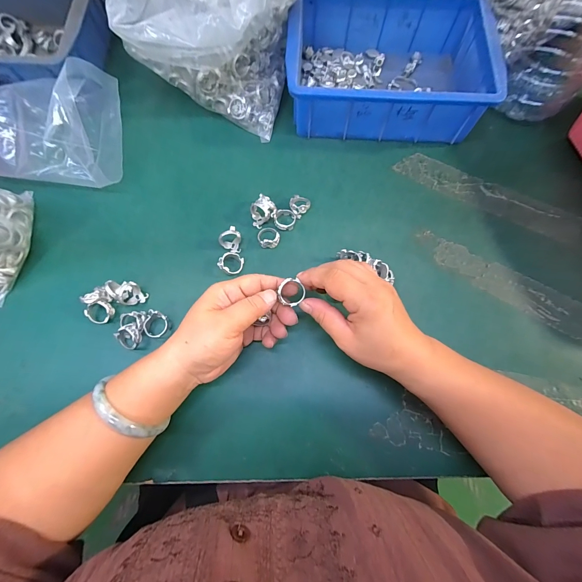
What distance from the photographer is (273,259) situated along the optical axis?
0.33 meters

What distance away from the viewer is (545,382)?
11.72 inches

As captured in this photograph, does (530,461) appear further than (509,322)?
No

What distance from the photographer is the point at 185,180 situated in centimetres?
37.1

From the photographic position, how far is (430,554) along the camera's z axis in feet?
0.59

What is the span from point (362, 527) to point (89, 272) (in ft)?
1.17

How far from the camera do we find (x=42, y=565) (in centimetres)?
20.4

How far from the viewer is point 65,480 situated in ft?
0.69

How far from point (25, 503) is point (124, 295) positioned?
7.14 inches

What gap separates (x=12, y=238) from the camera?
11.57 inches

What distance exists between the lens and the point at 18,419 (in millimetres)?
281

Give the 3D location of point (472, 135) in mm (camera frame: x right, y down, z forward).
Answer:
(241, -207, 384)

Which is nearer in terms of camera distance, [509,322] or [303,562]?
[303,562]

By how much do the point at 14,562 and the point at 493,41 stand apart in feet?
2.11

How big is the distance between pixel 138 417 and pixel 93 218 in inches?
9.95

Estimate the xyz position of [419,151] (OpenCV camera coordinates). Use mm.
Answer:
(169, -183, 379)

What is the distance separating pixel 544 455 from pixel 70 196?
0.54 meters

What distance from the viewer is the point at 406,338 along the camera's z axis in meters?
0.23

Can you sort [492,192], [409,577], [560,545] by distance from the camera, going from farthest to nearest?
[492,192] > [560,545] > [409,577]

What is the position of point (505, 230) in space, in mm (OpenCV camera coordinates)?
(254, -71, 342)

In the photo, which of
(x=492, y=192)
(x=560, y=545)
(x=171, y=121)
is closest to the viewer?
(x=560, y=545)

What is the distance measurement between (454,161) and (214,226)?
1.046ft
